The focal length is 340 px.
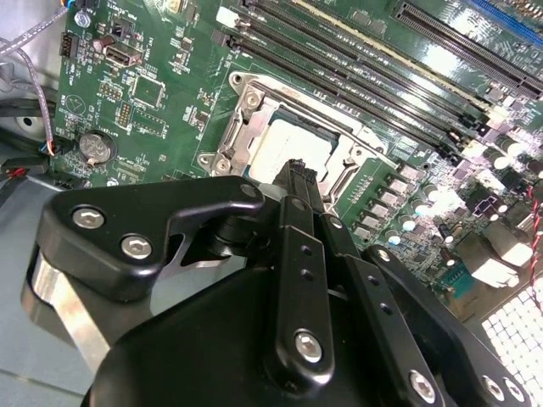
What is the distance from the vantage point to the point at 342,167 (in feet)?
0.678

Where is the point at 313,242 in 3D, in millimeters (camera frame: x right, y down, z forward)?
(13, 13, 103)

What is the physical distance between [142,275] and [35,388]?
4.73 inches

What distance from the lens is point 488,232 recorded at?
0.731ft

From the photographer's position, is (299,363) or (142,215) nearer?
(299,363)

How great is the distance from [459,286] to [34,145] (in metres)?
0.326

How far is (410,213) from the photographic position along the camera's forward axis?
22.6 cm

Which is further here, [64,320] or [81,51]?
[81,51]

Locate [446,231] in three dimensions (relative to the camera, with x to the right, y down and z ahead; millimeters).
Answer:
(118, 21, 224)

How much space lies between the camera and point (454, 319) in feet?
0.336

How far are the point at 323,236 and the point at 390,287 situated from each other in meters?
0.028

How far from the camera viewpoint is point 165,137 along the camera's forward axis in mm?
211

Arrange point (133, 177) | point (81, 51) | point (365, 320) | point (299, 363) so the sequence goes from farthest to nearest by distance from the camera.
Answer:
point (133, 177)
point (81, 51)
point (365, 320)
point (299, 363)

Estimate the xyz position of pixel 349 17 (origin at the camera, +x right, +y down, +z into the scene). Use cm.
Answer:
(4.0, -9.3, 16.8)

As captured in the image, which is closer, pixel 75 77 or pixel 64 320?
pixel 64 320

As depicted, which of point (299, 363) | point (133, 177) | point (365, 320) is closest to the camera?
point (299, 363)

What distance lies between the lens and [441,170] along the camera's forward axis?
0.208 meters

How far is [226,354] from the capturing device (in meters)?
0.064

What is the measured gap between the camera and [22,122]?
228mm

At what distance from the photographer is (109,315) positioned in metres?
0.069

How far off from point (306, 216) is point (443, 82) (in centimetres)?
11.8

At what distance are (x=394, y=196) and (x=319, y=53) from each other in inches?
3.87

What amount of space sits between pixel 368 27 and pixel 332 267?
0.130m
